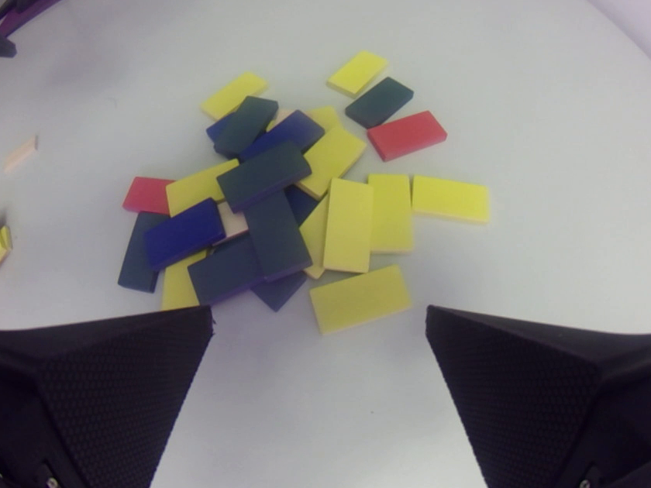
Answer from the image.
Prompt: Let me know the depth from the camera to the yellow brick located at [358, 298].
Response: 154 mm.

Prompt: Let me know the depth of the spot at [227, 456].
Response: 133 mm.

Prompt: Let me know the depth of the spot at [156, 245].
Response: 160 mm.

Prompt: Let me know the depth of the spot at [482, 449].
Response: 72 mm.

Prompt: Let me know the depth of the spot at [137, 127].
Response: 208 mm.

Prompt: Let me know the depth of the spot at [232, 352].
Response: 152 mm.

